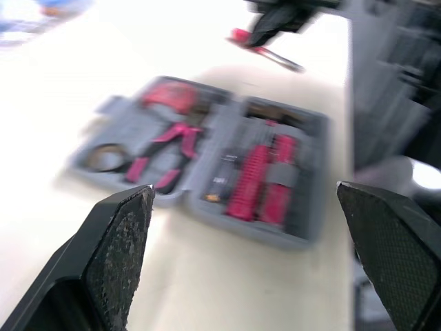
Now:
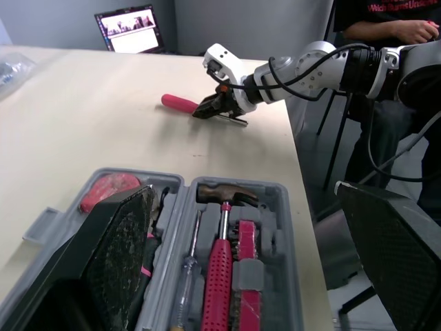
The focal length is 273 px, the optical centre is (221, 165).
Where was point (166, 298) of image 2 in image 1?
[206, 175]
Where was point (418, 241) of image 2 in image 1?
on the gripper
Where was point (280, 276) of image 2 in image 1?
[310, 182]
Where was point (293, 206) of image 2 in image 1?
[335, 137]
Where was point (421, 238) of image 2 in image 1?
on the gripper
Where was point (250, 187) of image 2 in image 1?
[296, 112]
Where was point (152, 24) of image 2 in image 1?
out of view
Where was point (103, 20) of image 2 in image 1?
out of view
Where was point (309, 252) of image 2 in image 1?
[341, 173]
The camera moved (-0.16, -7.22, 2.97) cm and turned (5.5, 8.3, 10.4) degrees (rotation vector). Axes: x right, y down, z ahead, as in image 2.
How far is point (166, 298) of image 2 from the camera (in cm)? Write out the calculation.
In image 1: (206, 175)
Lens distortion: small
Without the rotation = (206, 175) rotated by (-5.5, -8.3, -10.4) degrees = (170, 208)
Parallax in y = 208 - 298 = -90 px
Pixels from centre = 208 - 165 = 43 px
Depth = (focal length * move down - pixels from centre * move ahead) / parallax = (273 * (-7.22) - 43 * 2.97) / (-90) = (-1971.06 - 127.71) / (-90) = -2098.77 / (-90) = 23.3 cm
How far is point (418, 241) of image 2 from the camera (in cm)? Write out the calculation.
In image 1: it moves with the camera, so can't triangulate
Estimated depth ≈ 6.2 cm
